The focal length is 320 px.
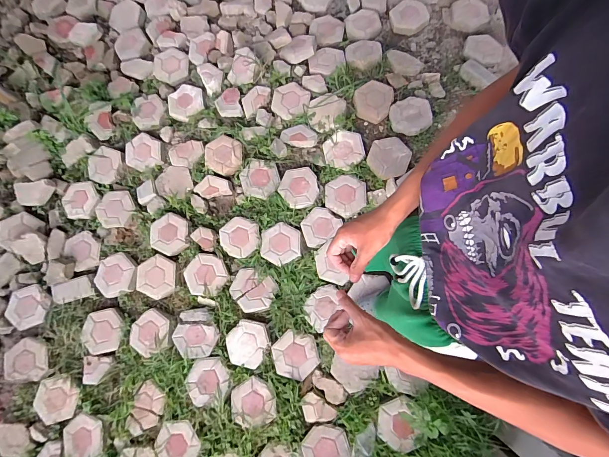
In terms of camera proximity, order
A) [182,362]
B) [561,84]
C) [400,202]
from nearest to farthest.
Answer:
[561,84]
[400,202]
[182,362]

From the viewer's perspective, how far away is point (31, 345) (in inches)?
58.32

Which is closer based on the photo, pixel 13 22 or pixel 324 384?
pixel 324 384

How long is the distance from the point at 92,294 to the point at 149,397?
57.0 centimetres

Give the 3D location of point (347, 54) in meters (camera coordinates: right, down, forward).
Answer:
(0.234, -0.960, 1.763)

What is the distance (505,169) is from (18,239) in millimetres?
2033

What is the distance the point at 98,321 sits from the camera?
152.7 cm

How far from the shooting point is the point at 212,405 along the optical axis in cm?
139.6

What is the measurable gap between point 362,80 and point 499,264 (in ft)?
5.227

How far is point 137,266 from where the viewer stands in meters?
1.575

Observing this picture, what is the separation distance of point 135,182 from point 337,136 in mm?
1093

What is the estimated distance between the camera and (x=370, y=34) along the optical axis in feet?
6.046

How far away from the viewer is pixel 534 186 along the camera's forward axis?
0.250 m

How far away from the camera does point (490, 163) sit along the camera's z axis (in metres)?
0.322

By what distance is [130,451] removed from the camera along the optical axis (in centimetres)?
137.9

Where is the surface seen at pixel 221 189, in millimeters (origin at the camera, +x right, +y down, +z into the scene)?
(-430, -203, 1663)

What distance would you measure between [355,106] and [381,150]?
28.1cm

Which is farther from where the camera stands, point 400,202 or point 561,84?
point 400,202

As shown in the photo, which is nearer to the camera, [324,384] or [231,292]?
[324,384]

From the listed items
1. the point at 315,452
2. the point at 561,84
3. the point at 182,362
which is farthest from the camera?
the point at 182,362

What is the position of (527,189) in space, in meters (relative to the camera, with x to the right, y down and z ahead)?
(0.180, -0.031, 0.258)

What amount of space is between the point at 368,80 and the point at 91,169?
1.544 meters

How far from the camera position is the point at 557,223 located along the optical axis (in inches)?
9.00
